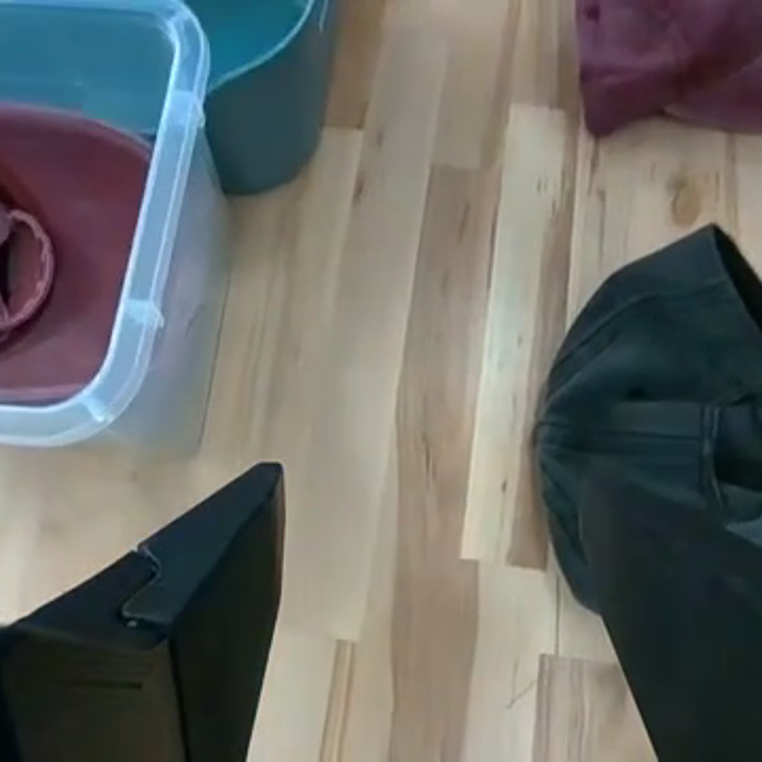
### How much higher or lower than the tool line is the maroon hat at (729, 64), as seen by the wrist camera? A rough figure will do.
About 96 mm up.

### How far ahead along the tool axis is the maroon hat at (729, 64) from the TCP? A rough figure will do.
335 mm ahead.

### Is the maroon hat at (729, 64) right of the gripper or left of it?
For the maroon hat at (729, 64), it's right.

